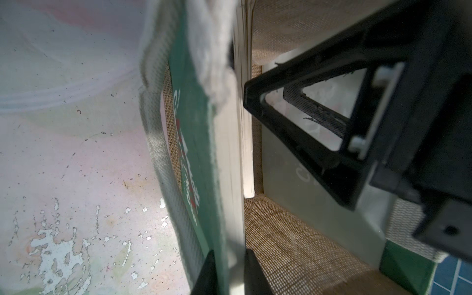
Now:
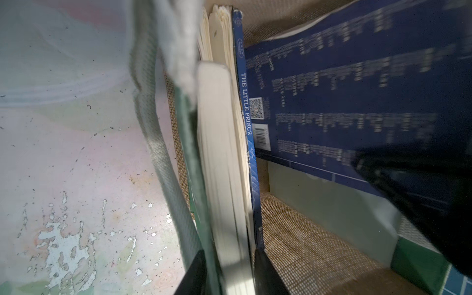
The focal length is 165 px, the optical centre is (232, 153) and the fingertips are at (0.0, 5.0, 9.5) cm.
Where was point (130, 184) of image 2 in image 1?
[124, 189]
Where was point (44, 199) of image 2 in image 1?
[35, 206]
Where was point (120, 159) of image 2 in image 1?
[112, 164]
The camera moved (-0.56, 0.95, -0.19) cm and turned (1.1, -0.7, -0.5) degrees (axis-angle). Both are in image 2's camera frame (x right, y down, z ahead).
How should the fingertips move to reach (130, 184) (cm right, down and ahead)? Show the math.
In image 1: (124, 189)
Lens distortion: small
Corrected for the turn = (124, 189) rotated by (-1.1, 0.7, 0.5) degrees = (126, 191)
Shift in y = 191 − 184 = 7 px, too small to triangulate
Estimated depth ≈ 25.0 cm
Right of the camera ≈ -15.3 cm
Down from the camera ≈ 4.4 cm
From the fingertips = (right, down, depth) − fingertips = (-15.3, 4.4, 25.0) − (0.0, 5.0, 9.5) = (-15.3, -0.6, 15.5) cm
Between the fingers? no
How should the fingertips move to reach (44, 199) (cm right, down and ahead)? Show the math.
In image 1: (35, 206)
Lens distortion: small
Corrected for the turn = (35, 206) rotated by (-1.1, 0.7, 0.5) degrees = (38, 207)
Shift in y = 207 − 199 = 8 px, too small to triangulate
Estimated depth ≈ 21.3 cm
Right of the camera ≈ -24.3 cm
Down from the camera ≈ 5.5 cm
From the fingertips = (right, down, depth) − fingertips = (-24.3, 5.5, 21.3) − (0.0, 5.0, 9.5) = (-24.3, 0.5, 11.8) cm
Between the fingers? no
